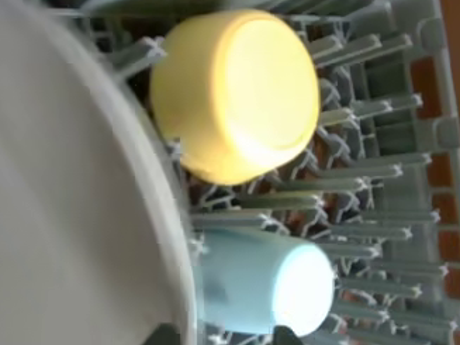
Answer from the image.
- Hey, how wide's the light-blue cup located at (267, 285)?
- Roughly 8.3 centimeters.
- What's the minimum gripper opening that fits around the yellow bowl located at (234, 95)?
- Roughly 11.3 centimeters.
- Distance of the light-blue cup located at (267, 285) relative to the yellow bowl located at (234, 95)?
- My estimate is 11.1 centimeters.
